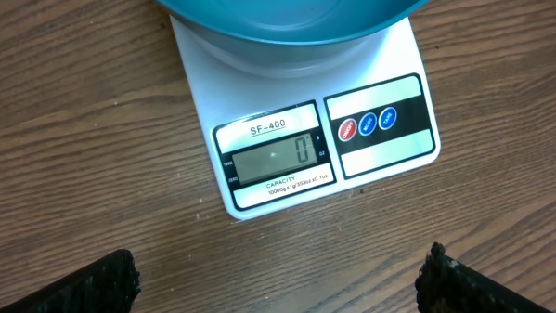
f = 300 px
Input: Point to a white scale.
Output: [312, 151]
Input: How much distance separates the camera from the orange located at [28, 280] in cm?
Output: I'd need a view that shows the orange, and this one doesn't.
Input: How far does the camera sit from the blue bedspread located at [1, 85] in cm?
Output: I don't see any blue bedspread in this image.
